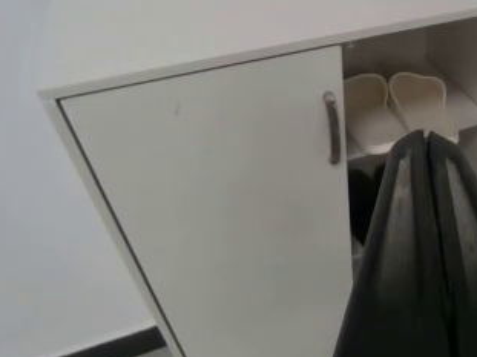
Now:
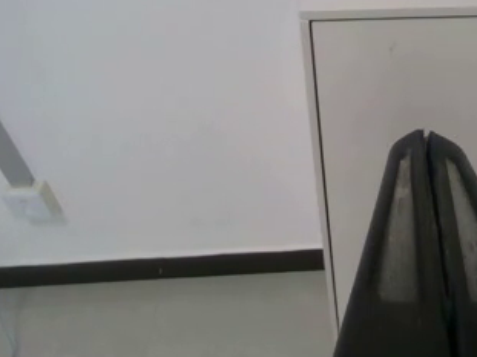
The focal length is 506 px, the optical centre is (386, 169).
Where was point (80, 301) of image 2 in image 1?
out of view
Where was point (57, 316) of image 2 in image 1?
out of view
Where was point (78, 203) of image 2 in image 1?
out of view
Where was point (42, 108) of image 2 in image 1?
out of view
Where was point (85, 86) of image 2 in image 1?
out of view
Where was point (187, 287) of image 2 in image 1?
out of view
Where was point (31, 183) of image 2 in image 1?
out of view
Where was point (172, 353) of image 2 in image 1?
out of view
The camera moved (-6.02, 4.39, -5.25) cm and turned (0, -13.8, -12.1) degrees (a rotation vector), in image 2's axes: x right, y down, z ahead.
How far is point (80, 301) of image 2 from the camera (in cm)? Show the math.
In image 1: out of view, so can't triangulate
Depth ≈ 101.9 cm
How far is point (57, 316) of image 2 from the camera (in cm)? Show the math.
In image 1: out of view, so can't triangulate
Depth ≈ 99.7 cm
